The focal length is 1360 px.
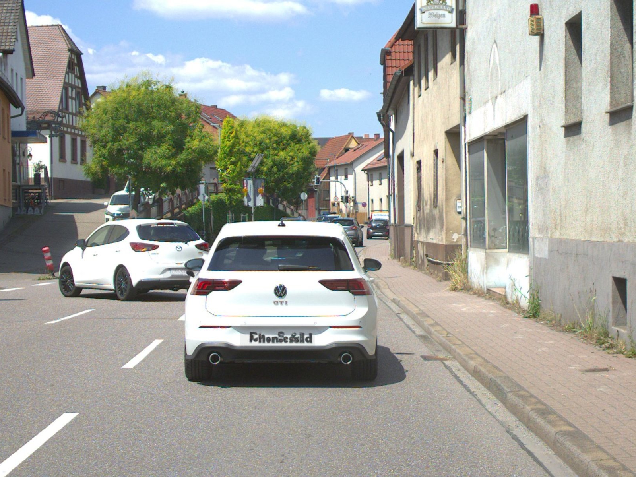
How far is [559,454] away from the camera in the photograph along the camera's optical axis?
8.57 metres

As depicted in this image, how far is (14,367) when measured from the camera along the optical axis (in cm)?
1316

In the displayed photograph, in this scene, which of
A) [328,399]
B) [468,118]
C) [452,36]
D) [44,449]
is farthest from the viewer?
[452,36]

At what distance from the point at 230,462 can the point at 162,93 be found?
48423 mm

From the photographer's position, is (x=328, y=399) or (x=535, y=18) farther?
(x=535, y=18)

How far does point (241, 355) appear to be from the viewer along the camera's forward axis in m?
11.5

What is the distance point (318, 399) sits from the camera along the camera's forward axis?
11.1 metres

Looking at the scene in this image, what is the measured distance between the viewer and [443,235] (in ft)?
99.8

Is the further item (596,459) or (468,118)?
(468,118)

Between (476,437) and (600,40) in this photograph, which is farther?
(600,40)

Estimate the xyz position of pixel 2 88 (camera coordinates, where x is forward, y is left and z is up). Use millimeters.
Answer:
(52172, 12077, 5685)

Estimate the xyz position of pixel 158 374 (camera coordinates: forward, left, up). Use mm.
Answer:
(12831, 1501, -1272)

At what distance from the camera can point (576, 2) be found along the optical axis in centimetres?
1553

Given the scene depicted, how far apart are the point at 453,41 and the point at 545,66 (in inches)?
435

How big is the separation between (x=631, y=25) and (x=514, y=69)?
649cm

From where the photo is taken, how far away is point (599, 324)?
14.1 m

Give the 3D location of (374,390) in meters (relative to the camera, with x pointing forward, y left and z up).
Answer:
(11.68, -0.48, -1.29)

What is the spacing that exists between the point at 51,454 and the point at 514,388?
4090 mm

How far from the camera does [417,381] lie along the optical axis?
12.3m

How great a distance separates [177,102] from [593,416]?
4727 centimetres

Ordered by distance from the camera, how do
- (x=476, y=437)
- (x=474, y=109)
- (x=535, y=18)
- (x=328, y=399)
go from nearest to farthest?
(x=476, y=437)
(x=328, y=399)
(x=535, y=18)
(x=474, y=109)

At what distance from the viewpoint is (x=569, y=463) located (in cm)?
831

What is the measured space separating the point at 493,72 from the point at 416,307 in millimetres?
4092
